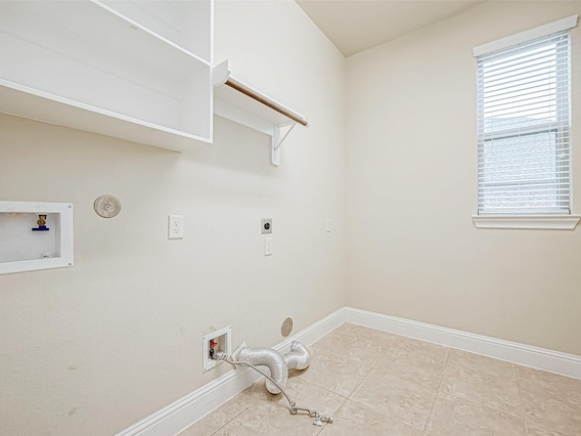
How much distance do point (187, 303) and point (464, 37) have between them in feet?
9.30

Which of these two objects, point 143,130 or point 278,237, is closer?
point 143,130

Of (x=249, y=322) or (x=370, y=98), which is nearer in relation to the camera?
(x=249, y=322)

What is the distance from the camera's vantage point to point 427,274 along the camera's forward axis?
2289 millimetres

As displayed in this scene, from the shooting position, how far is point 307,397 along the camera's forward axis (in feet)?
5.06

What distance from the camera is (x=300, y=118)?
5.60ft

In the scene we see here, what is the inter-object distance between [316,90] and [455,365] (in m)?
2.46

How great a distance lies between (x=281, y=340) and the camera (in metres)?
1.93

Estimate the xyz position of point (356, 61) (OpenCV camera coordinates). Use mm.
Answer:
(687, -1617, 2706)

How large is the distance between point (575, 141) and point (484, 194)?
0.60 meters

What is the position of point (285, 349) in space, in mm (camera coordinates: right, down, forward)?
(-31, 964, 1929)

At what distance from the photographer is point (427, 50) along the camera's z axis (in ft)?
7.48

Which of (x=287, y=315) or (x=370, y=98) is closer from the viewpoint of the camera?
(x=287, y=315)

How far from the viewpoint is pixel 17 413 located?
0.89 metres

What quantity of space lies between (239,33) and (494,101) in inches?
76.8

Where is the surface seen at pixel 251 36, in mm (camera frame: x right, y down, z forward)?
(-252, -1174, 1708)

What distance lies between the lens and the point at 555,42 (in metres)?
1.78

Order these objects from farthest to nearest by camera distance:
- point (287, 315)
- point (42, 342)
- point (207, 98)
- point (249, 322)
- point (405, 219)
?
point (405, 219), point (287, 315), point (249, 322), point (207, 98), point (42, 342)

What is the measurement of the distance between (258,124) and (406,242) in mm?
1672

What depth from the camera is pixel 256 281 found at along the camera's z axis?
1.74 meters

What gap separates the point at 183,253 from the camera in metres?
1.35

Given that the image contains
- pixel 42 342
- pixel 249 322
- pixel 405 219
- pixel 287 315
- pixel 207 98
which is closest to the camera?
pixel 42 342

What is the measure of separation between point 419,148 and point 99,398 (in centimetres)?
264
